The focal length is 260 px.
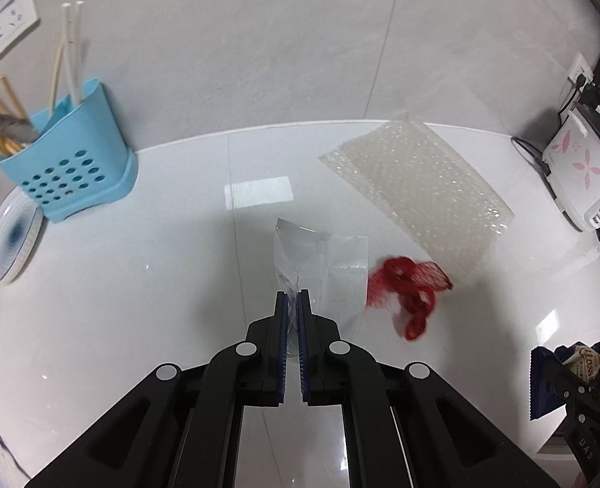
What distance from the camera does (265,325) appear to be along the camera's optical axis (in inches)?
3.60

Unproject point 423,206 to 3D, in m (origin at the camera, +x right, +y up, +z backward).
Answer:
(0.144, 0.042, -0.268)

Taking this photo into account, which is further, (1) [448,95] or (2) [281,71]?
(1) [448,95]

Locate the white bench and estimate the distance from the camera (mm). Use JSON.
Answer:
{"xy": [128, 300], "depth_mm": 197}

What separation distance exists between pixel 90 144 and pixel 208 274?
0.180m

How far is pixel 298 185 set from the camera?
0.876 feet

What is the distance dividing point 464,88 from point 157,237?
0.473 metres

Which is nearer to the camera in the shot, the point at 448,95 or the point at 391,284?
the point at 391,284

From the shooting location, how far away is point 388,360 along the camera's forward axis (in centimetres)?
19.3

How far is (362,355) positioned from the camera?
0.073 meters

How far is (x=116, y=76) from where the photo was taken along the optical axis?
6.82 inches

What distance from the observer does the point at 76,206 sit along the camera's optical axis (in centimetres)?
21.8

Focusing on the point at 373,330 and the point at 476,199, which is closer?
the point at 373,330

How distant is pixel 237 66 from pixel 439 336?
0.342 metres

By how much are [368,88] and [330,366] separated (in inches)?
12.85

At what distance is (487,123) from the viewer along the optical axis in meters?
0.357

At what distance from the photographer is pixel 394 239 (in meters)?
0.247

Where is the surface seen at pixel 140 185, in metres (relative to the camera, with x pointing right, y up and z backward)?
(-0.189, 0.069, -0.255)
